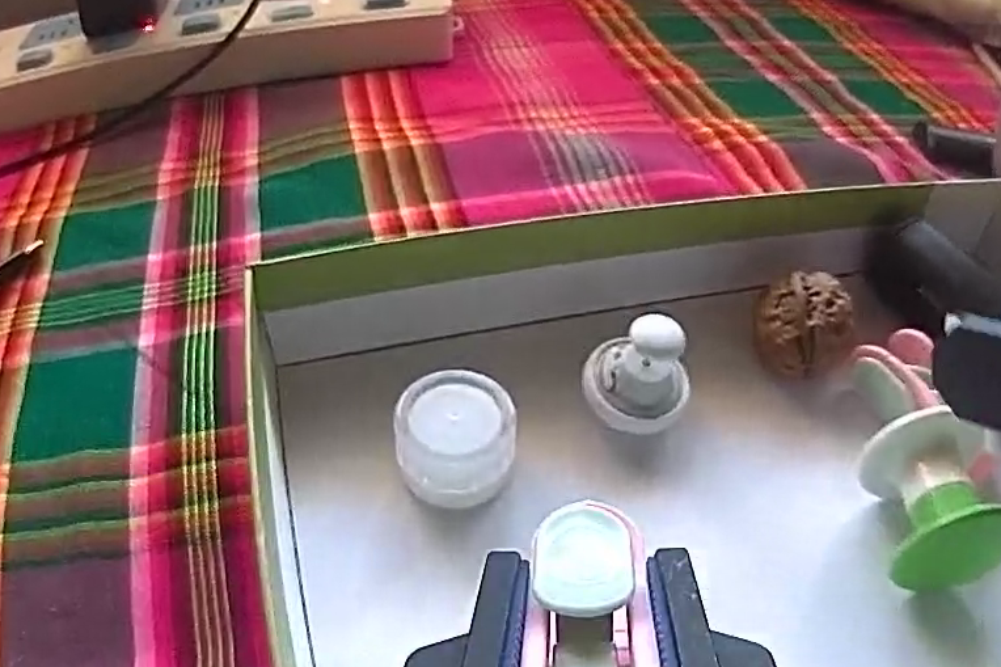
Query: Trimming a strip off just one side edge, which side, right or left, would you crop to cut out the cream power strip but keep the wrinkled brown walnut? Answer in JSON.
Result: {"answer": "left"}
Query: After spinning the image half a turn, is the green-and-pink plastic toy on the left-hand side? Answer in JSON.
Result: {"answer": "yes"}
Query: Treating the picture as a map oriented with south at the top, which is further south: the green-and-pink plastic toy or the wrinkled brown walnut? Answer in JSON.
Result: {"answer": "the wrinkled brown walnut"}
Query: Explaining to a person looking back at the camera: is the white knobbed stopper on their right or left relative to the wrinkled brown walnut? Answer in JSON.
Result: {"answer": "right"}
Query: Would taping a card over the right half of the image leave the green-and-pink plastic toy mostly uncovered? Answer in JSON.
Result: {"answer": "no"}
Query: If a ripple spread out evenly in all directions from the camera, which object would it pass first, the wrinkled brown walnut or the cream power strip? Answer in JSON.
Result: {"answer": "the wrinkled brown walnut"}
